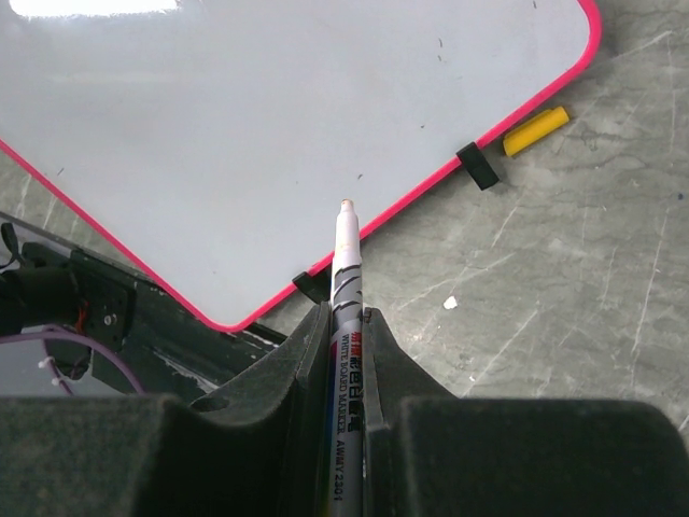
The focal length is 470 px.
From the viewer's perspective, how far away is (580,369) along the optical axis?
291 mm

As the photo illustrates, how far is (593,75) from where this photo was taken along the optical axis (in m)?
0.28

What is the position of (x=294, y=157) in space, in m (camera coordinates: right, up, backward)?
(-0.033, 0.066, -0.310)

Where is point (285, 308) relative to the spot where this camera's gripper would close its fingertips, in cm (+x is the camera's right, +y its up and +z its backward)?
(-5.1, -2.5, -25.3)

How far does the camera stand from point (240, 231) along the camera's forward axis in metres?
0.34

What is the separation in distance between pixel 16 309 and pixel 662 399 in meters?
0.54

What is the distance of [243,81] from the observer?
292 millimetres

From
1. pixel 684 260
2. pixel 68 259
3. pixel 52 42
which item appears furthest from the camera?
pixel 68 259

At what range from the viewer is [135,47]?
289 mm

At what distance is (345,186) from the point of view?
314 mm

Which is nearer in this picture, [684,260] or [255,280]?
[684,260]

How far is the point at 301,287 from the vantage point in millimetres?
348

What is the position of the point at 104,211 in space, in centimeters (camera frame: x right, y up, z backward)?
(-17.0, 3.3, -33.9)

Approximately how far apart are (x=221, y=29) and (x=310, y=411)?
262mm

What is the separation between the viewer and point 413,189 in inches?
12.12

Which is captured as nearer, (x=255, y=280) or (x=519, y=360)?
(x=519, y=360)

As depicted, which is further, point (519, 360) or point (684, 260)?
point (519, 360)

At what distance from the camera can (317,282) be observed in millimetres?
348

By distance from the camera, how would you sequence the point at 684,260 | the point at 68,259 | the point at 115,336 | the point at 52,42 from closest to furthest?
the point at 684,260, the point at 52,42, the point at 115,336, the point at 68,259

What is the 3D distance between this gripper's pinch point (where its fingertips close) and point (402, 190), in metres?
0.18

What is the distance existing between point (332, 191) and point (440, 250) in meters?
0.09

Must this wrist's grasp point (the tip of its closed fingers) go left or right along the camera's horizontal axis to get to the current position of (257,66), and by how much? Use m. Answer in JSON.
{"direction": "left", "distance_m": 0.054}

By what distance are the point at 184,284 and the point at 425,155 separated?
0.20 m

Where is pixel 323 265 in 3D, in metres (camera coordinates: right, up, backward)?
(-0.015, -0.005, -0.341)

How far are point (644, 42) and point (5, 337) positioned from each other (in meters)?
0.58

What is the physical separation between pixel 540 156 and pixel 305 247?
170 mm

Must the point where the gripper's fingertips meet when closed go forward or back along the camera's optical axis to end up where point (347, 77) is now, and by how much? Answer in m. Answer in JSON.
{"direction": "forward", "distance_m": 0.135}
